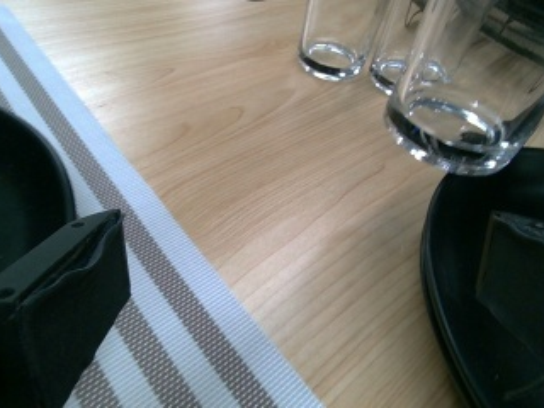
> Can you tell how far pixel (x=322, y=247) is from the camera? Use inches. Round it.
Its depth is about 8 in.
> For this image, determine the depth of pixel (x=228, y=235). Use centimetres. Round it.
It's 19 cm away.
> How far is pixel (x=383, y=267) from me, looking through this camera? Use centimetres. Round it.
Around 19 cm.
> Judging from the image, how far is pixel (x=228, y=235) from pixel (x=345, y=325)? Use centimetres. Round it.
~7 cm
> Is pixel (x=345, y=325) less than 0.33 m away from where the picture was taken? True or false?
True
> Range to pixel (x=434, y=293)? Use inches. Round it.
Maybe 6 in.
